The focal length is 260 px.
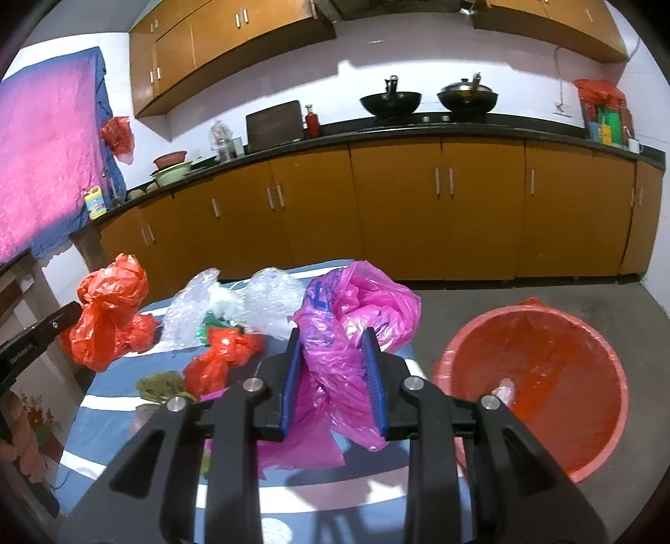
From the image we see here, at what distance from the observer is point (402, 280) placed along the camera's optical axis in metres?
1.261

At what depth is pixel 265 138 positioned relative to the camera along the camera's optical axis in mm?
1510

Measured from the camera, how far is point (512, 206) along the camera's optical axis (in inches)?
34.83

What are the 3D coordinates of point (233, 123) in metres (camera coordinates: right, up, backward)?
(-0.743, 1.117, -1.571)

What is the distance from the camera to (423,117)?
0.981 metres

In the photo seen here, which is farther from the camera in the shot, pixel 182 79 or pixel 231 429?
pixel 182 79

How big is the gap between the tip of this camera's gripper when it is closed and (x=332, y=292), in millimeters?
27

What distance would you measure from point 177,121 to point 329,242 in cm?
185.1

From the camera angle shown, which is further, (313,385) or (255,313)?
(255,313)

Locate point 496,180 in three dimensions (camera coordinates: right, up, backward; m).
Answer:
(0.671, 0.384, -0.858)

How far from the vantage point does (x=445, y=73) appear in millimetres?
1059

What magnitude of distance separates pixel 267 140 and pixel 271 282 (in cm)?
145.2

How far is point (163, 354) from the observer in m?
0.362

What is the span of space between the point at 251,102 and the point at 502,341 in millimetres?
1933

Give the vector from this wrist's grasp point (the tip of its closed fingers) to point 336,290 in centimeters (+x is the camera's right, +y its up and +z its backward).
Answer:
(0.1, 2.8, -0.3)

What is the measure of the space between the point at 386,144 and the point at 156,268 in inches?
54.90

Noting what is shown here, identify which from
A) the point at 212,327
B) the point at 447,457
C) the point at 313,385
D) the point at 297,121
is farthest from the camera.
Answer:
the point at 297,121

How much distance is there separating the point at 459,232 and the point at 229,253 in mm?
1243

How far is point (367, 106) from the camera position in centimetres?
105.3

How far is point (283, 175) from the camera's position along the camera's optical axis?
3.645 feet

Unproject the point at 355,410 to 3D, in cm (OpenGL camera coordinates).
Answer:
(1.0, -5.9, -10.1)

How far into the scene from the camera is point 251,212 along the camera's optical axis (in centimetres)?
125.5

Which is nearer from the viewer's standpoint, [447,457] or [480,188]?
[447,457]

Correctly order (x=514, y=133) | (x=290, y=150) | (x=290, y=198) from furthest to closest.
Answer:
(x=290, y=198), (x=290, y=150), (x=514, y=133)

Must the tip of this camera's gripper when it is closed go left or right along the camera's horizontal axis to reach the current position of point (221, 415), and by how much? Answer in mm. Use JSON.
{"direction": "left", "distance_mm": 32}

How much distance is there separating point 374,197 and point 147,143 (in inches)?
77.25

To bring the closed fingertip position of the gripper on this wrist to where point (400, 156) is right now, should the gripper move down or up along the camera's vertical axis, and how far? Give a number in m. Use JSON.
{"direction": "up", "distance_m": 0.510}
